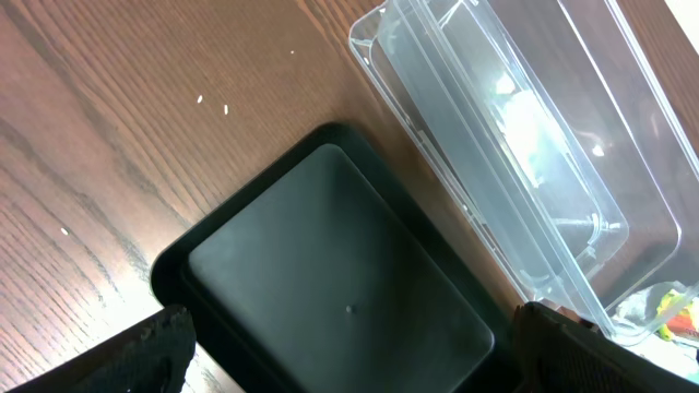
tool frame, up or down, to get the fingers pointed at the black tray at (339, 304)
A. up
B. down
B
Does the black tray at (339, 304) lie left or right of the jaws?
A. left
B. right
A
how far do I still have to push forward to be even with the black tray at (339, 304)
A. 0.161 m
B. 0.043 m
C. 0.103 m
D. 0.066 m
A
